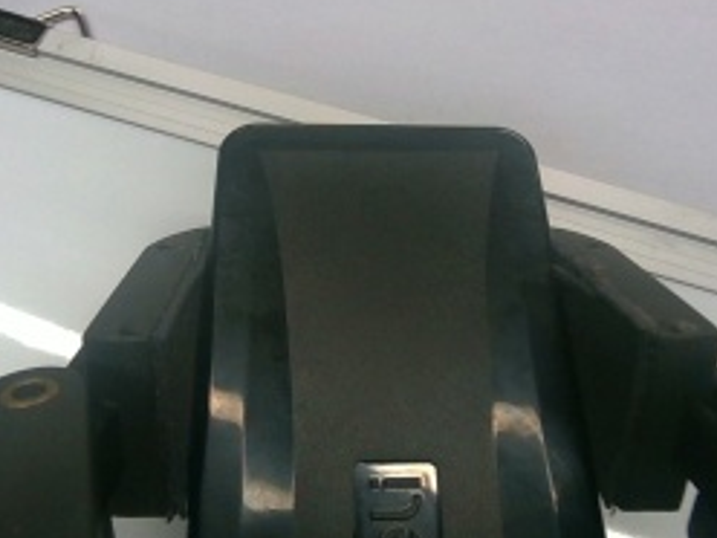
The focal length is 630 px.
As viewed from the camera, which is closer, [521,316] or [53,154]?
[521,316]

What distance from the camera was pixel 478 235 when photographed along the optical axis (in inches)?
3.41

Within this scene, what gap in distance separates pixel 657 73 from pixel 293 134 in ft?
0.376

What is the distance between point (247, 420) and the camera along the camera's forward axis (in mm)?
73

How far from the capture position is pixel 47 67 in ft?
0.443

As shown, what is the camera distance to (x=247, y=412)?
0.241 ft

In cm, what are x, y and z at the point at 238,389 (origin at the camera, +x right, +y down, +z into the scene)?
(-1.5, 1.5, 7.5)

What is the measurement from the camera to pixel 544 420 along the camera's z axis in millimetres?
75

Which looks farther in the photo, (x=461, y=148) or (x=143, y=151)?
(x=143, y=151)

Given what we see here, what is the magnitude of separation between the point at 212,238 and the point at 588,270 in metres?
0.051

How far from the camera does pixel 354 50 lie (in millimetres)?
159

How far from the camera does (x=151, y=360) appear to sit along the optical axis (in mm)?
65

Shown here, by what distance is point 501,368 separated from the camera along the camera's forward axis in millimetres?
77

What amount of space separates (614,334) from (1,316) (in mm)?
102

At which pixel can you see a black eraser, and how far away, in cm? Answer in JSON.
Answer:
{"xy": [380, 357], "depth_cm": 7.7}

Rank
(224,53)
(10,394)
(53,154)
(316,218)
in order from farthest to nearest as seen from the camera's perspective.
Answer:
(224,53), (53,154), (316,218), (10,394)

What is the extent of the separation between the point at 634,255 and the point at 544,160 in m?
0.032

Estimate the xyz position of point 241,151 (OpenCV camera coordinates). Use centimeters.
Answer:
(-1.8, -1.8, 9.5)
